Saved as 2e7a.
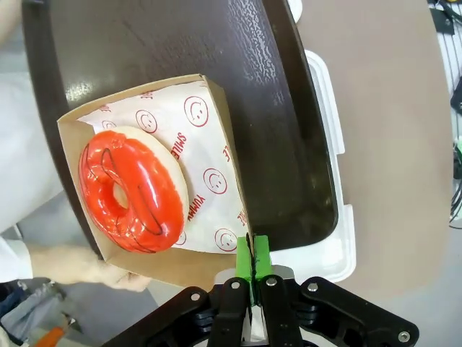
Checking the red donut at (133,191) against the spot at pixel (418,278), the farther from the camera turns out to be the spot at pixel (418,278).
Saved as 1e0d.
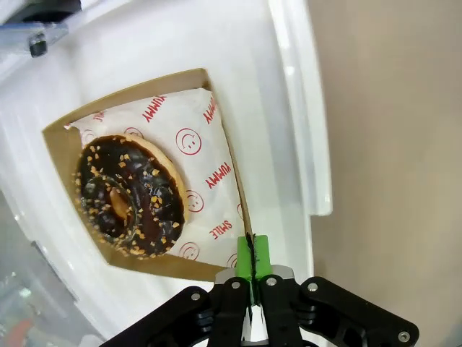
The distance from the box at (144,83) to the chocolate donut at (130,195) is 7.2 centimetres.
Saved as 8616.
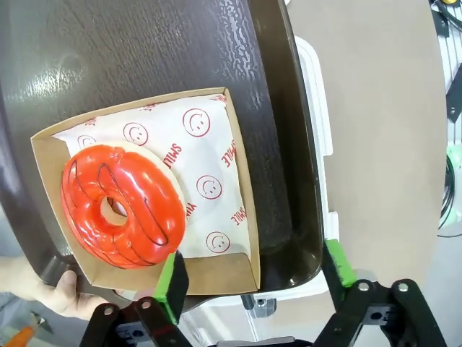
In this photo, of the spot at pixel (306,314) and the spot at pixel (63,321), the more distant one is the spot at pixel (63,321).
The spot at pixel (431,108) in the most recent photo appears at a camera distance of 33.9 centimetres.
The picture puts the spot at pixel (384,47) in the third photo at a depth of 31.7 centimetres.
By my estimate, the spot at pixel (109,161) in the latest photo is 14.0 centimetres from the camera.
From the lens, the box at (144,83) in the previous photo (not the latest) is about 14.6 centimetres away.
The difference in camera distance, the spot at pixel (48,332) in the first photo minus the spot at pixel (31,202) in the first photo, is 188.8 centimetres.
